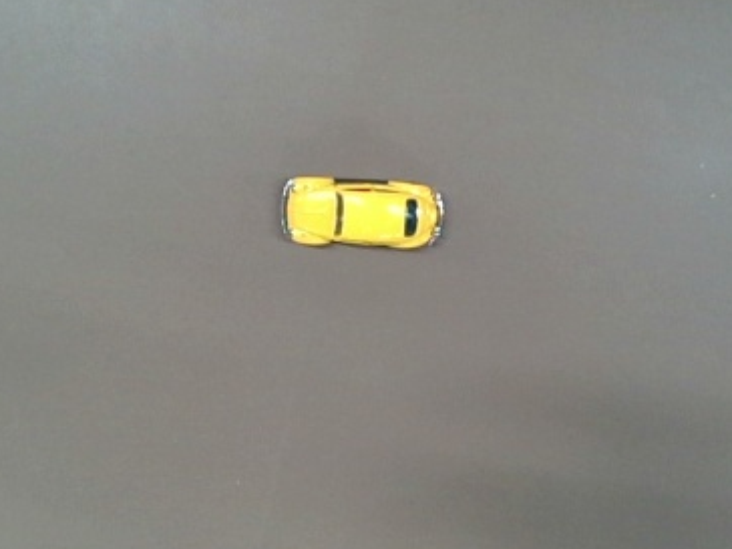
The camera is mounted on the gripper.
Tell me how long the yellow car at pixel column 324, row 208 is, end to end. Use centimeters. Leave out the unit. 11.2
What's the z-distance of the yellow car at pixel column 324, row 208 from the camera? Use centimeters. Leave out the unit. 53.0
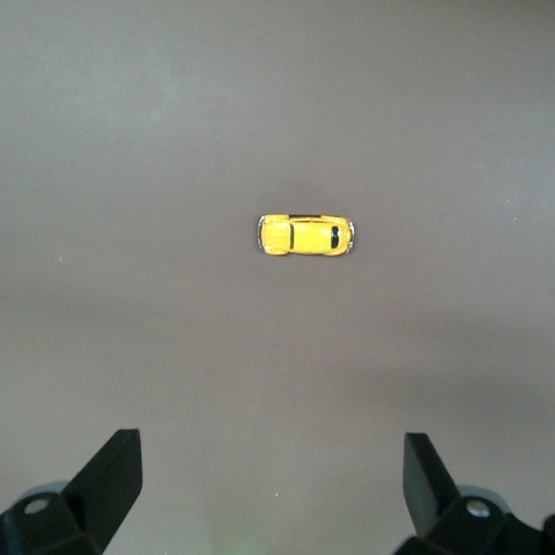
What's the z-distance of the yellow car at pixel column 283, row 234 from the camera? Use centimeters. Leave out the unit. 51.1
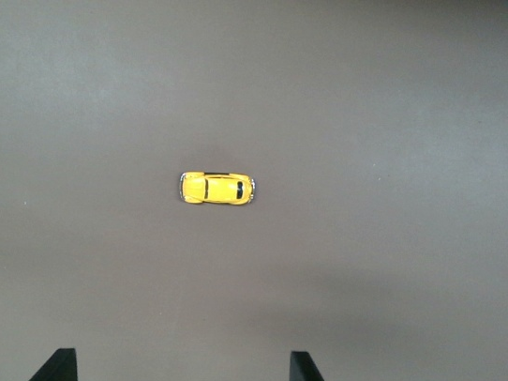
What's the z-distance of the yellow car at pixel column 199, row 187 from the camera? Use centimeters. Leave out the unit. 53.5
